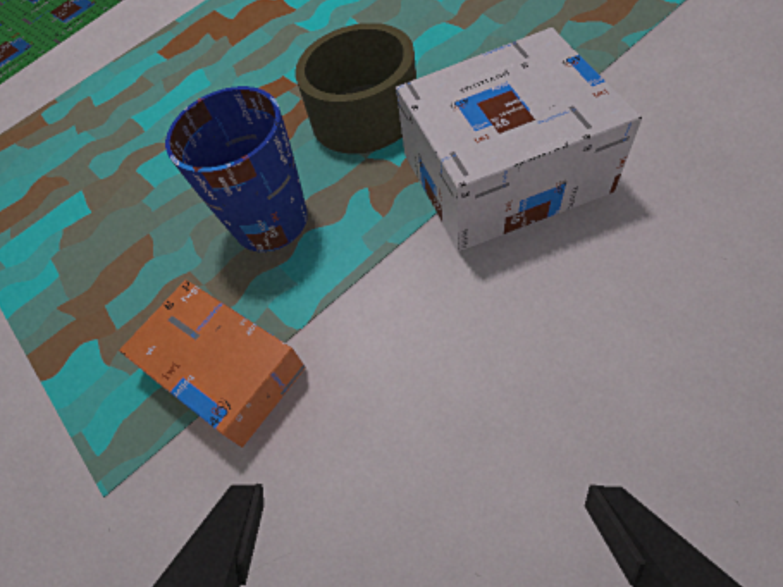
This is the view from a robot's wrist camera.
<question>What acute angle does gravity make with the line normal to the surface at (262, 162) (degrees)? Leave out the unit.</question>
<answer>88</answer>
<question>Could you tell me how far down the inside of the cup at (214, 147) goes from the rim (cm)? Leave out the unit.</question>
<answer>8.5</answer>
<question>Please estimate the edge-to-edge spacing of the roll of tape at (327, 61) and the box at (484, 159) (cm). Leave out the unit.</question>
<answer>1.8</answer>
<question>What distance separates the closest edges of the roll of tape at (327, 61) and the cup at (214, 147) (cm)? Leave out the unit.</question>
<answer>4.7</answer>
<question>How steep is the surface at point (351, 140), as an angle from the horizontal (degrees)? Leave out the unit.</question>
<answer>90</answer>
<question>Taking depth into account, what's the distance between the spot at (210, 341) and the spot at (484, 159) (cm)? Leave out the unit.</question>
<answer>19.4</answer>
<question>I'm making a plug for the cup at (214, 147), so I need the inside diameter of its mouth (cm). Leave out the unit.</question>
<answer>6.8</answer>
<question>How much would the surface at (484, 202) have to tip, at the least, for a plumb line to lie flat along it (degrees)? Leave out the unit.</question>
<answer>0</answer>
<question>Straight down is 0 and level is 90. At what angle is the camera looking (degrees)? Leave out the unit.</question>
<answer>33</answer>
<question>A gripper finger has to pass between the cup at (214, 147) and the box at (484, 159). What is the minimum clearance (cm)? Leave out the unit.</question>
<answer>7.9</answer>
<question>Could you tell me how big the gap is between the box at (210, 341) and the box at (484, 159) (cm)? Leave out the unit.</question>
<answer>12.7</answer>
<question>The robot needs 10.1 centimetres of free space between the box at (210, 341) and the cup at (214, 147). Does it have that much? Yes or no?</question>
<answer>No</answer>
